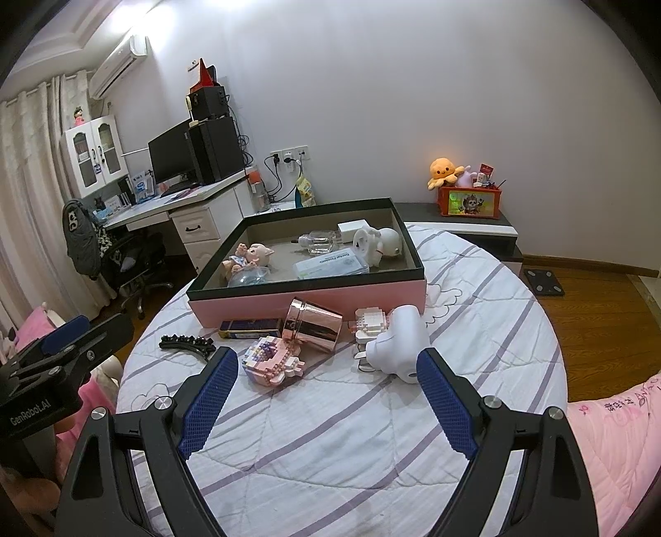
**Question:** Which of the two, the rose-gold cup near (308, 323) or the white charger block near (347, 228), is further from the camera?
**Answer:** white charger block

